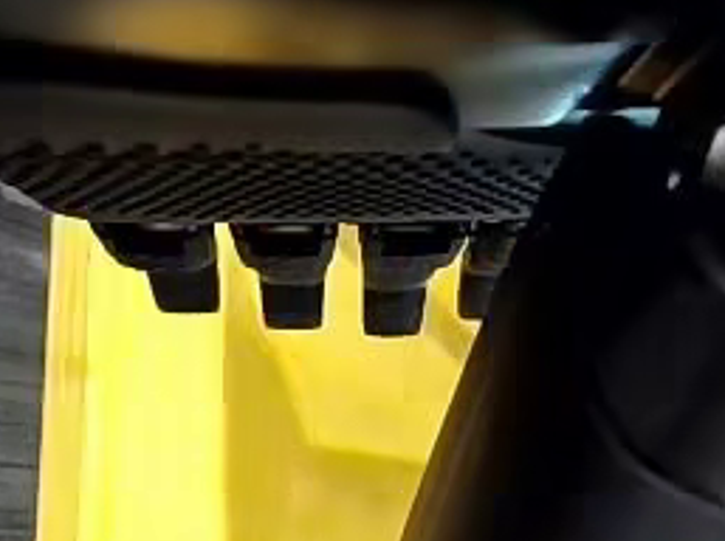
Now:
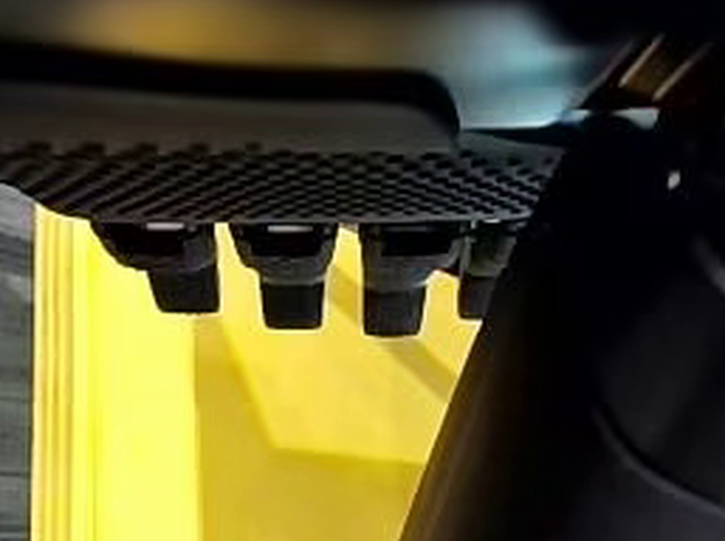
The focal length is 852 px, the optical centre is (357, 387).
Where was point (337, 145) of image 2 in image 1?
on the gripper
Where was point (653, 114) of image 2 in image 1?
on the gripper
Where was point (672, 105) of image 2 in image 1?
on the gripper
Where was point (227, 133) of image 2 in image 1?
on the gripper
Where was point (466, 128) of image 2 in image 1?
on the gripper
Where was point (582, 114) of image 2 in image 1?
on the gripper
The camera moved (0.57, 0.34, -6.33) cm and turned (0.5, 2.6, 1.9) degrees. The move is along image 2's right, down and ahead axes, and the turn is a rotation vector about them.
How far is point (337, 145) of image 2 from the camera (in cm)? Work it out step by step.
Match in image 1: it moves with the camera, so can't triangulate
Estimated depth ≈ 6.9 cm
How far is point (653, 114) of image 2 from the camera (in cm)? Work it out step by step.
Match in image 1: it moves with the camera, so can't triangulate
Estimated depth ≈ 6.2 cm
